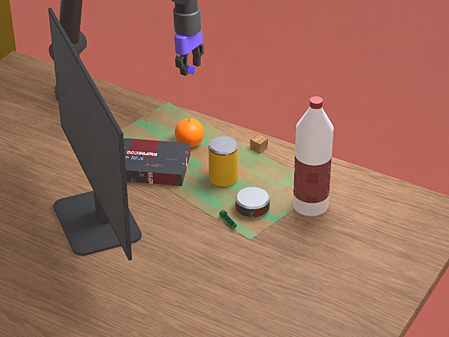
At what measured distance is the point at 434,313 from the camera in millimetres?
3713

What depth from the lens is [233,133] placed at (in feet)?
10.07

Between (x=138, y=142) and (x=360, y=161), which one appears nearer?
(x=138, y=142)

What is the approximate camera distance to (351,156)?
4.39 meters

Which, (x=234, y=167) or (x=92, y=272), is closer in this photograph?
(x=92, y=272)

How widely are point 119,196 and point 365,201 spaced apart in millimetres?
699

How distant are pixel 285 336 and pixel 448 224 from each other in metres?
0.56

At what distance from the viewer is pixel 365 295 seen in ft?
8.43

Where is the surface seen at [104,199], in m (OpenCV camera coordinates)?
(-0.272, 0.071, 2.601)

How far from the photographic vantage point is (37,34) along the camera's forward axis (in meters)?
5.13

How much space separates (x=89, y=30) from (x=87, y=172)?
2526 millimetres

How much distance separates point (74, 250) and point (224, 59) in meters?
2.40

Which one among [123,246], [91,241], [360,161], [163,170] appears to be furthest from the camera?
[360,161]

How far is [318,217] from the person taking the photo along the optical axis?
2.79 meters

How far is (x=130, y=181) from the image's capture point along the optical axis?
2.90 metres

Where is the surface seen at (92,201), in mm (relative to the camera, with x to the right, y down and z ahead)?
(-325, 81, 2827)

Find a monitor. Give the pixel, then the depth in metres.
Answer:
(94,156), 2.600 metres

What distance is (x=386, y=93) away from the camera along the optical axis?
474.1 centimetres
